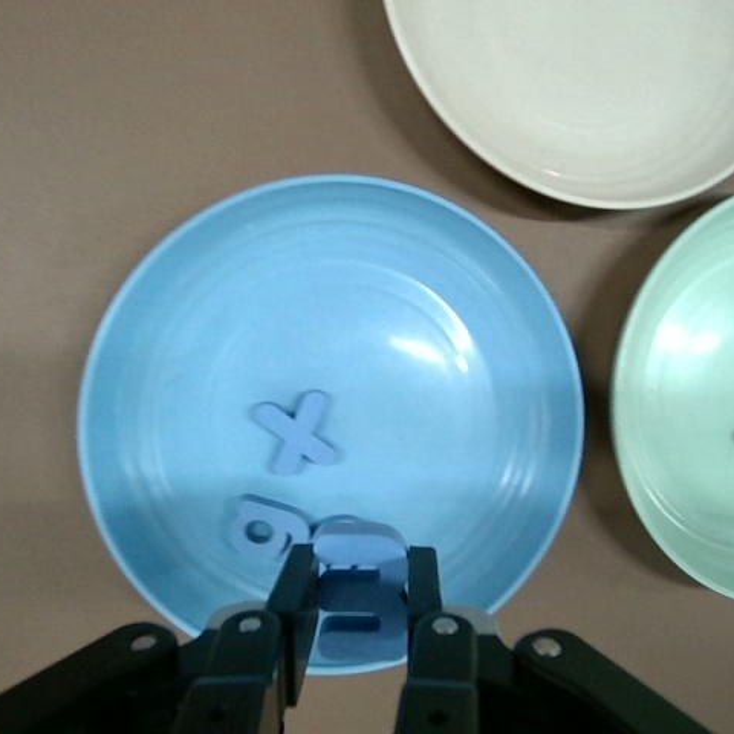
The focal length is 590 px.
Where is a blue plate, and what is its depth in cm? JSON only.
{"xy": [358, 298], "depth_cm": 24.9}
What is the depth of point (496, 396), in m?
0.260
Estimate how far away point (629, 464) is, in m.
0.254
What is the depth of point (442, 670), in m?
0.102
